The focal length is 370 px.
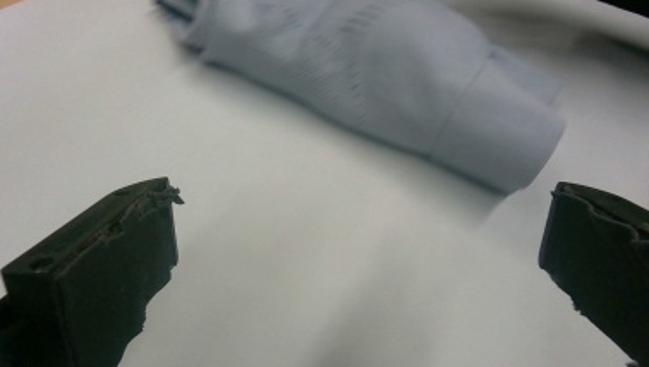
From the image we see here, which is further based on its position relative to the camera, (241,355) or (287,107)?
(287,107)

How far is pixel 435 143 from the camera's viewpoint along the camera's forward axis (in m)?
0.24

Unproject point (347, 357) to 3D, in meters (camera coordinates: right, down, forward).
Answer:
(0.011, 0.080, 0.171)

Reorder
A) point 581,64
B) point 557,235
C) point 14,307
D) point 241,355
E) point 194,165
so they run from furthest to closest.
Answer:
point 581,64
point 194,165
point 241,355
point 557,235
point 14,307

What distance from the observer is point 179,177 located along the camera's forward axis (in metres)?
0.22

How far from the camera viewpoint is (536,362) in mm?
177

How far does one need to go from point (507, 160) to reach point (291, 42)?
158mm

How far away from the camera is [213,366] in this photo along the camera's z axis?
16.5cm

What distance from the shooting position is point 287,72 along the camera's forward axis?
0.26m

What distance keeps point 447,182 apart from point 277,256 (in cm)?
11.8

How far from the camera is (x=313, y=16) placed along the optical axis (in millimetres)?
255

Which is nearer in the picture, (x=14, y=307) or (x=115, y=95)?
(x=14, y=307)

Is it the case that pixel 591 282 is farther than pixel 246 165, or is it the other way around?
pixel 246 165

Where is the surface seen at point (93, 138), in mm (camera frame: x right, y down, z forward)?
(-148, -29, 237)

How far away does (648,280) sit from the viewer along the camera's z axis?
0.07m

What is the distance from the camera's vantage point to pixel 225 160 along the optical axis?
23.5cm

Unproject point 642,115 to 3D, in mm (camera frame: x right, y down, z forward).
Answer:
(255, -54, 297)

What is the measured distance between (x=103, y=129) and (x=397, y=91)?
0.19 m

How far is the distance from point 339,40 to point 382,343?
18.5 cm

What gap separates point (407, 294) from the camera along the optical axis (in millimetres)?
192

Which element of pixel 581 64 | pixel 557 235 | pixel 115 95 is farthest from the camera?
pixel 581 64

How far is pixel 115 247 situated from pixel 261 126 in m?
0.19

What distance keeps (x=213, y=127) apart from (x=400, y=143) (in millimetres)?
126
